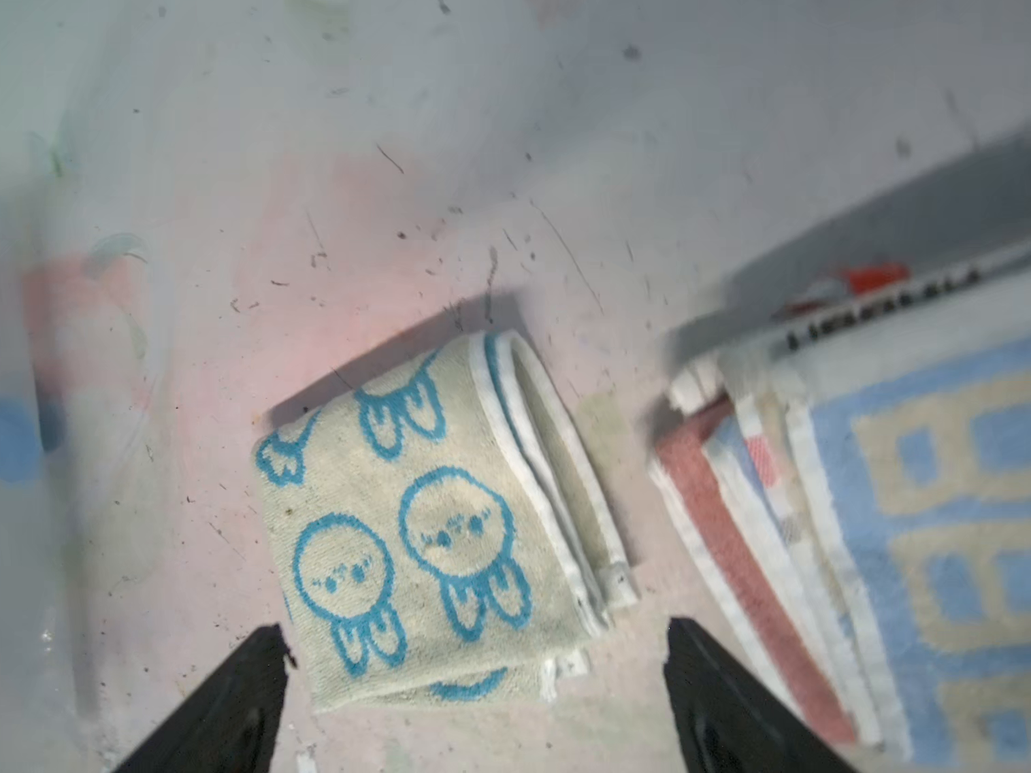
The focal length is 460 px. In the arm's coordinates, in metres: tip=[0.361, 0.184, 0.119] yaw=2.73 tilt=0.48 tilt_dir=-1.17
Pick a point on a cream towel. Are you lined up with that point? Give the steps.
Cream towel: pixel (427, 522)
Spot straight below the gripper: (546, 494)
Error right in the image ~ -0.050 m
Error up in the image ~ -0.018 m
Image right, in the arm's axes = (cos(yaw), sin(yaw)) = (cos(2.73), sin(2.73)) = (-0.916, 0.400)
Image up, in the arm's axes = (-sin(yaw), cos(yaw)) = (-0.400, -0.916)
Move = error right * image right + error up * image up = -0.050 * (-0.916, 0.400) + (-0.018) * (-0.400, -0.916) = (0.053, -0.004) m
New position = tip + move = (0.361, 0.184) + (0.053, -0.004) = (0.414, 0.180) m
Length of the move = sqrt(0.053**2 + (-0.004)**2) = 0.053 m
Lined up (within 0.02 m)? 0.053 >= 0.02, so no
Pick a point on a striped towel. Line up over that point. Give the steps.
Striped towel: pixel (936, 522)
Spot straight below the gripper: (546, 494)
Error right in the image ~ 0.115 m
Error up in the image ~ 0.007 m, after correcting for the viewing angle (in raw pixels, the point is below the landing spot)
Image right, in the arm's axes = (cos(yaw), sin(yaw)) = (cos(2.73), sin(2.73)) = (-0.916, 0.400)
Image up, in the arm's axes = (-sin(yaw), cos(yaw)) = (-0.400, -0.916)
Move = error right * image right + error up * image up = 0.115 * (-0.916, 0.400) + 0.007 * (-0.400, -0.916) = (-0.108, 0.040) m
New position = tip + move = (0.361, 0.184) + (-0.108, 0.040) = (0.253, 0.224) m
Length of the move = sqrt((-0.108)**2 + 0.040**2) = 0.115 m
Lined up before the move (within 0.02 m)? 0.115 >= 0.02, so no
